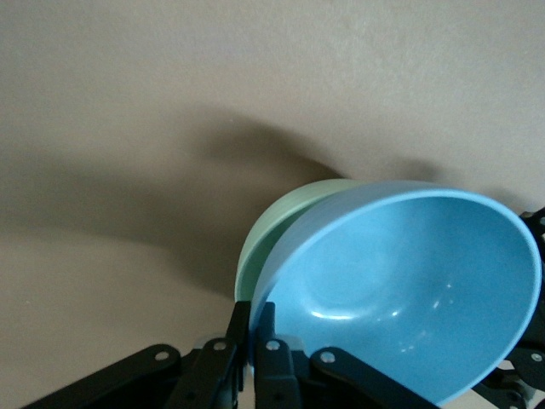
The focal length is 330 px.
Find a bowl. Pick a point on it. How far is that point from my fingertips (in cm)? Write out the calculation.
Where the fingertips would meet: pixel (254, 333), depth ≈ 16.4 cm
Bowl: pixel (413, 276), depth ≈ 19.0 cm
Ahead = object depth − fingertip depth = 19.0 − 16.4 = 2.6 cm
Right of the fingertips ≈ 9.0 cm
Down from the fingertips ≈ -2.3 cm
Distance = √(ahead² + right² + down²) = √(2.6² + 9.0² + (-2.3)²) = 9.6 cm
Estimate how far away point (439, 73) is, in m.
0.21
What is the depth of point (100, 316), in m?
0.25
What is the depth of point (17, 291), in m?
0.22
